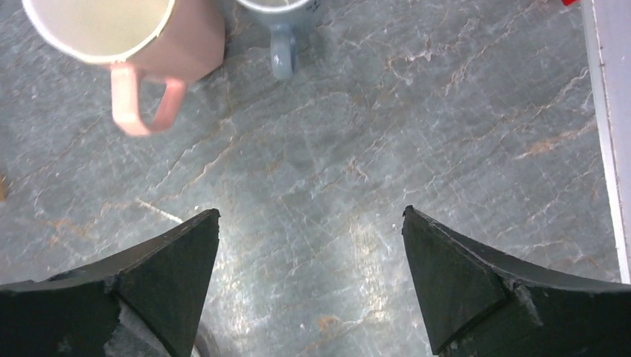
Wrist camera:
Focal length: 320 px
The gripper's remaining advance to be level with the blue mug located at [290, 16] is 11.5 cm.
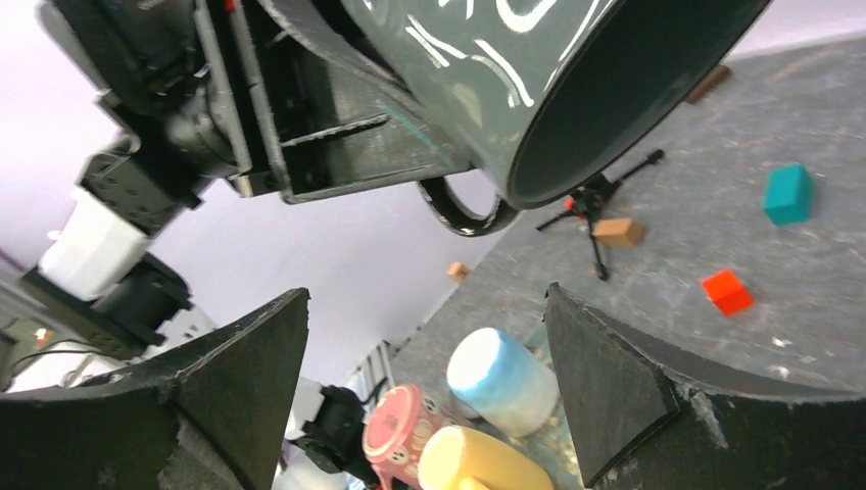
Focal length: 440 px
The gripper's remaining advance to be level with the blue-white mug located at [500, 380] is 8.7 cm.
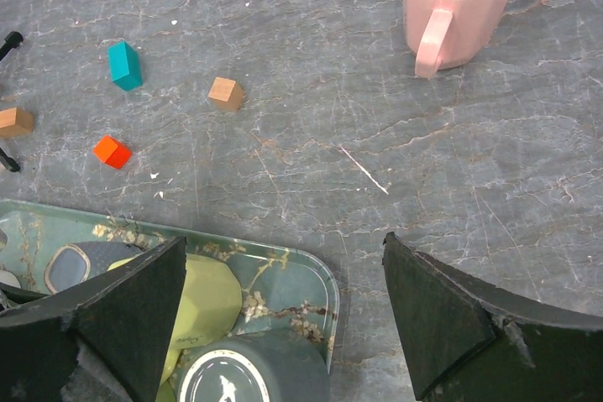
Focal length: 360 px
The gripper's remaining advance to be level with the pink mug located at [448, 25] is 18.3 cm.
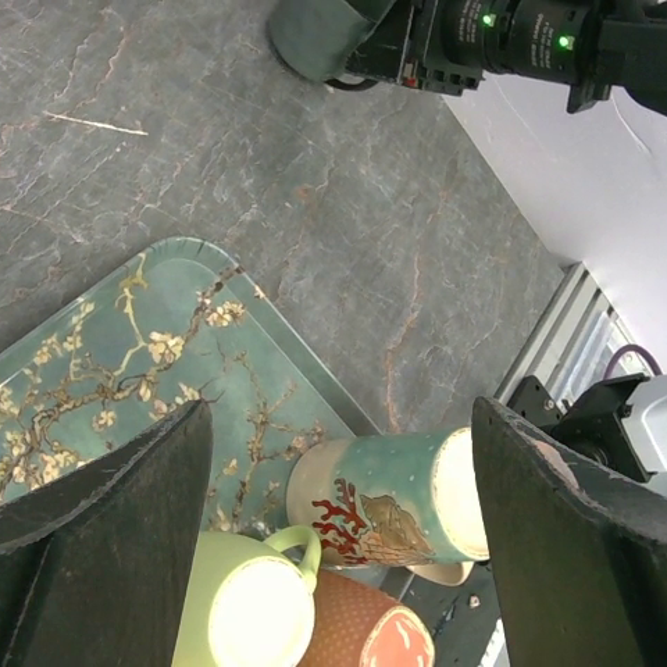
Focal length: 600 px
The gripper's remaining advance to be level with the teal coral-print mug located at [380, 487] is 7.5 cm.
